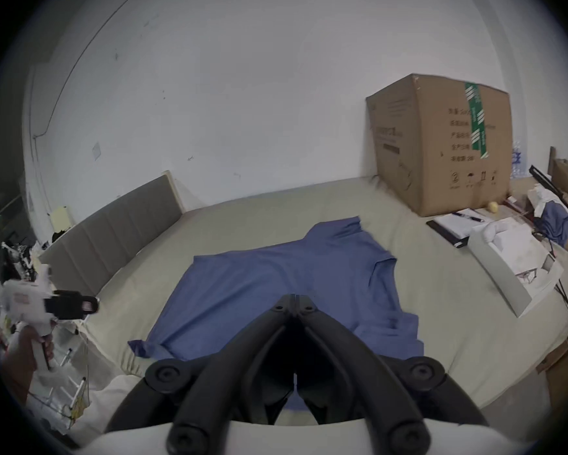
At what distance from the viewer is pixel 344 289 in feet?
1.291

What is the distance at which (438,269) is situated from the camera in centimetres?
34.2

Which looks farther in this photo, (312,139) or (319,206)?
(312,139)

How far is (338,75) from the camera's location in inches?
31.87

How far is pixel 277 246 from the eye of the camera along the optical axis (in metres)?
0.606

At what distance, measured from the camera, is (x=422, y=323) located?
0.848 ft

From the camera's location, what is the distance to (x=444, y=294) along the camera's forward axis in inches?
11.20

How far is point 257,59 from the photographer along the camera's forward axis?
2.665 ft

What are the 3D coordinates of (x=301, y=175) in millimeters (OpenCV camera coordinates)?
(111, -338, 1162)

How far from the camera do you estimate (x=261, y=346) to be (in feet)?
0.215

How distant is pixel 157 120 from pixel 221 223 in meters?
1.056

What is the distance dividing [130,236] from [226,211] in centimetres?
64.9

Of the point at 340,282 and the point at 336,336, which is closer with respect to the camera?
the point at 336,336

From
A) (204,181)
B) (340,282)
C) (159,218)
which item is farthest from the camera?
(204,181)

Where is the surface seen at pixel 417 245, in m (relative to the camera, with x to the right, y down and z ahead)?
(0.382, 0.055, 0.438)

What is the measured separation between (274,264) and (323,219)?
0.290 meters

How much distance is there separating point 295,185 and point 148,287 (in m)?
1.015

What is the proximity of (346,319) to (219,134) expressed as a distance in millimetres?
1244

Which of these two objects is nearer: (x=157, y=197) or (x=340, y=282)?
(x=340, y=282)

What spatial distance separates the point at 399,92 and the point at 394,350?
2.507 ft

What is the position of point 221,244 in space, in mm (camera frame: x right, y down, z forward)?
(-257, 71, 737)

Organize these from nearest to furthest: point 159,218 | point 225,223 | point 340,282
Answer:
point 340,282, point 225,223, point 159,218

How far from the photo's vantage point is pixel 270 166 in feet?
3.823
